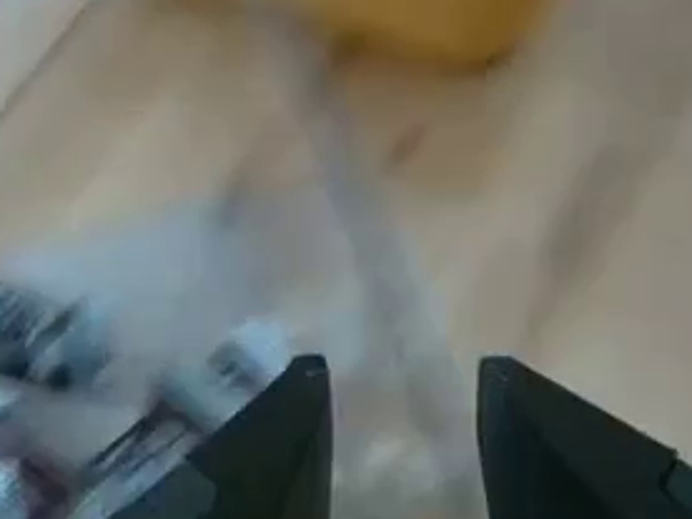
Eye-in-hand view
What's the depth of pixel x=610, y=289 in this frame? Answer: 276 millimeters.
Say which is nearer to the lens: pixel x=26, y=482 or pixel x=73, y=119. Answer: Pixel x=26, y=482.
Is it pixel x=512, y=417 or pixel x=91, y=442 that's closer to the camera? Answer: Pixel x=512, y=417.
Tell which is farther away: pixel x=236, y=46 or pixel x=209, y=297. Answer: Pixel x=236, y=46.
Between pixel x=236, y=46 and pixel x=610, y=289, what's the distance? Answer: 167 millimeters.
